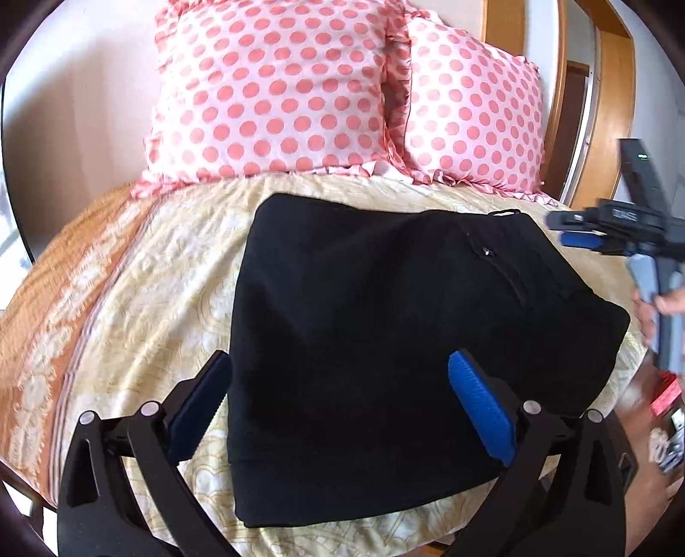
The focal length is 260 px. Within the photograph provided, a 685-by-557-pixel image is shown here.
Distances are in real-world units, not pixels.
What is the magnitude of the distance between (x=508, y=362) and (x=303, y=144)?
0.412m

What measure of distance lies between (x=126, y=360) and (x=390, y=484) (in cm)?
17.9

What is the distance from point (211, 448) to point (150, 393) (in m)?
0.055

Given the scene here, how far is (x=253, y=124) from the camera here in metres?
0.357

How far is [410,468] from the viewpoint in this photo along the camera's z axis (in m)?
0.099

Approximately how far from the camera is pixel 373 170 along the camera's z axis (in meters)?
0.425

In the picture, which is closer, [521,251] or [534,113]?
[521,251]

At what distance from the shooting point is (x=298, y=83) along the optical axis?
343mm

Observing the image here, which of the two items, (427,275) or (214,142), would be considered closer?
(427,275)

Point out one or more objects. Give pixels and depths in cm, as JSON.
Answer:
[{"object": "yellow bedspread", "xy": [171, 266], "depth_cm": 21.3}]

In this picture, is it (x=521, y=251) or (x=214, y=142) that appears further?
(x=214, y=142)

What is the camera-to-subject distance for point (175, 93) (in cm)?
30.8

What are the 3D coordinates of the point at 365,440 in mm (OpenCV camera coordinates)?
(12, 77, 110)

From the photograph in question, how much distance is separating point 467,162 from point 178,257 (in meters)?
0.515

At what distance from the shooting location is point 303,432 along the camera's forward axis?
0.111 metres

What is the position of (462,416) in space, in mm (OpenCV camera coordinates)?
(65, 74, 119)

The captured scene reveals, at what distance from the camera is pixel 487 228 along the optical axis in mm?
251

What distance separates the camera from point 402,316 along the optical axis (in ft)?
0.544
